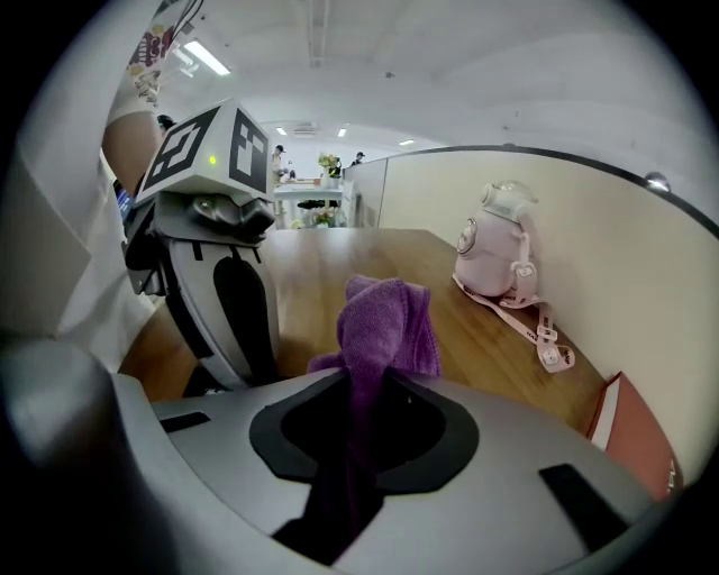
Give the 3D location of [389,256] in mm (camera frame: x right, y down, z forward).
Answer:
(45, -59, 333)

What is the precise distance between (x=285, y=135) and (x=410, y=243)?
514.5 cm

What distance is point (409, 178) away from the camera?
0.613m

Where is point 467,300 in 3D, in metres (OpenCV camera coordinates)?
(0.152, 0.022, 0.233)

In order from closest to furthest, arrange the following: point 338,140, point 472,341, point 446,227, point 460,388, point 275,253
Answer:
point 460,388 → point 472,341 → point 275,253 → point 446,227 → point 338,140

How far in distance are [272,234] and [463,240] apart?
440 mm

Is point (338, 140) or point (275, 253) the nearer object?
point (275, 253)

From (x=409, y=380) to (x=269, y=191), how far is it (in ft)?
0.591

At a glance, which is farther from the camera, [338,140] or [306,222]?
[338,140]

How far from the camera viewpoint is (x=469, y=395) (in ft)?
0.207

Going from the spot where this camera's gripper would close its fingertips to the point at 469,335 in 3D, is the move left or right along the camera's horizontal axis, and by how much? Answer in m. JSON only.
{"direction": "right", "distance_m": 0.126}

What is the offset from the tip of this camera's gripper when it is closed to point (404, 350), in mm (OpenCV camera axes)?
(34, -8, 6)

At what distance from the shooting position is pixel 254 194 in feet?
0.348

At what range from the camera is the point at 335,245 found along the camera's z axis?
359mm

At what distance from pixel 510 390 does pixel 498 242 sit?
6.95 inches

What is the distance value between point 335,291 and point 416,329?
13.7cm

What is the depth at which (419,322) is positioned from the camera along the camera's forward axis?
0.115 metres

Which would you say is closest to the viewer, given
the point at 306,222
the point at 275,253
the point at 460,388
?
the point at 460,388

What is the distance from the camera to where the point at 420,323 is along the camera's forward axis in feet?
0.379

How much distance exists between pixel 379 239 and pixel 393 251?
2.76 inches

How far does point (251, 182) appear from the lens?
10.0 centimetres

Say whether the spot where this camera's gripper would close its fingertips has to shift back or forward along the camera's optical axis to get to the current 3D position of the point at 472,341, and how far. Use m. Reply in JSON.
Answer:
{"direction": "forward", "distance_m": 0.061}

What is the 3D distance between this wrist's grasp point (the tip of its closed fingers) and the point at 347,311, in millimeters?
37

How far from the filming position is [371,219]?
3.709ft

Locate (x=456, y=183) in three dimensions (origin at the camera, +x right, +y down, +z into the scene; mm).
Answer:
(243, -278, 388)

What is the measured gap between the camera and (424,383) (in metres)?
0.080
